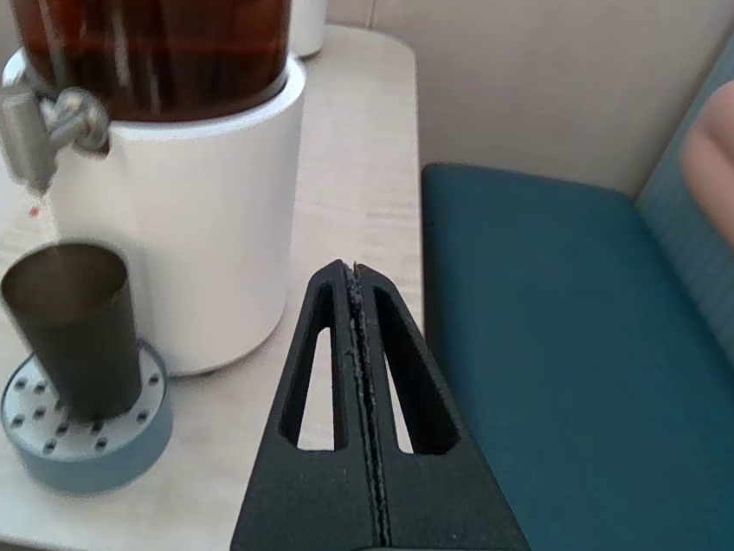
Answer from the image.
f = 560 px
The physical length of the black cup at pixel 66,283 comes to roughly 12.6 cm.
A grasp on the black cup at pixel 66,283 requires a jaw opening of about 6.5 cm.
